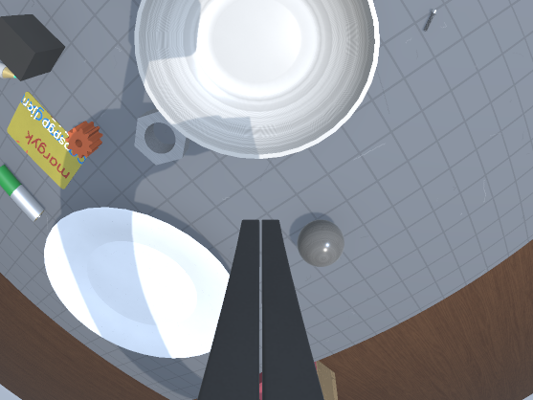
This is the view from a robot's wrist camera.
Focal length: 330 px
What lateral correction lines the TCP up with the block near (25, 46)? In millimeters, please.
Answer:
168 mm to the left
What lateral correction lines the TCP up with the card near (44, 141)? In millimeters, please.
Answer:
197 mm to the left
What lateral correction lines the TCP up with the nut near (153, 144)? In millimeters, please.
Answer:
82 mm to the left
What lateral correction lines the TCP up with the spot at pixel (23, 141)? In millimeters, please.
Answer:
225 mm to the left
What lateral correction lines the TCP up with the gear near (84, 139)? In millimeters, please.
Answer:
139 mm to the left
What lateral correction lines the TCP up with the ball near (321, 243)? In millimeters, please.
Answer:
47 mm to the right
